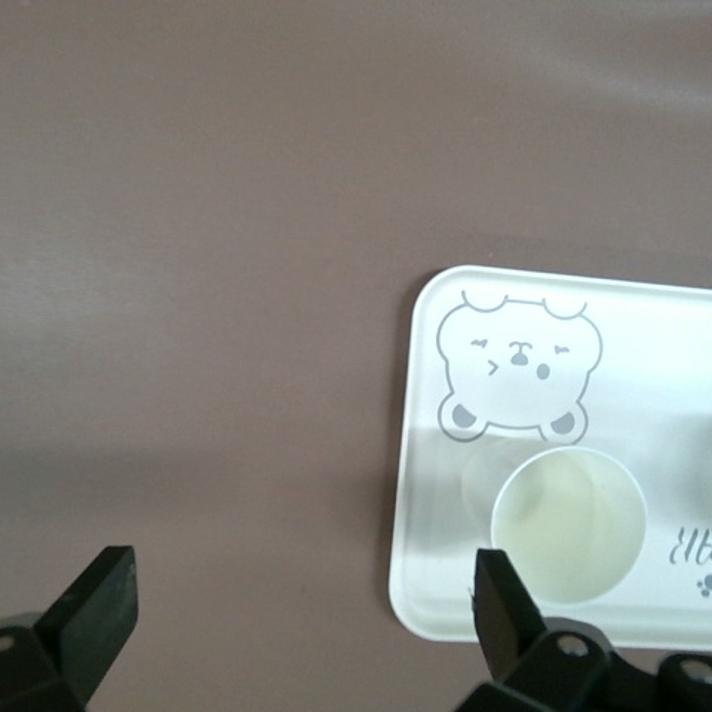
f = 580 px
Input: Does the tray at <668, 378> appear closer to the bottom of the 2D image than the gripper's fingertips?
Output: no
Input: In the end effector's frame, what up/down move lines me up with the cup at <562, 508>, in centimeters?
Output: 4.2 cm down
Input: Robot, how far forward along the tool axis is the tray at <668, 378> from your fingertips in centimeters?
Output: 19.4 cm
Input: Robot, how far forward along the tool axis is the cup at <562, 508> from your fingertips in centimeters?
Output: 17.9 cm
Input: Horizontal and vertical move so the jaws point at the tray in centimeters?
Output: 21.3 cm right; 3.5 cm up
